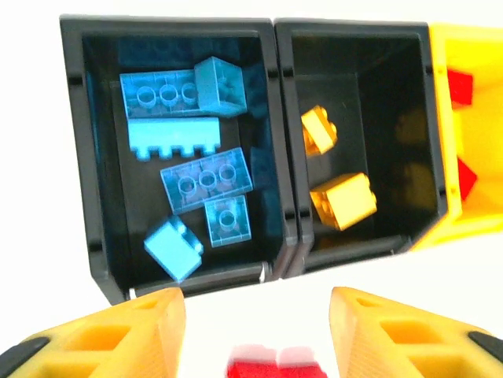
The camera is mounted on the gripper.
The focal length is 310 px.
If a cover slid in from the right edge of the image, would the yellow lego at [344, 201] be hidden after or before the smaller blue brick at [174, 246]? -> before
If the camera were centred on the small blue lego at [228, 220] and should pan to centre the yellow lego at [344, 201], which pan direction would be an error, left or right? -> left
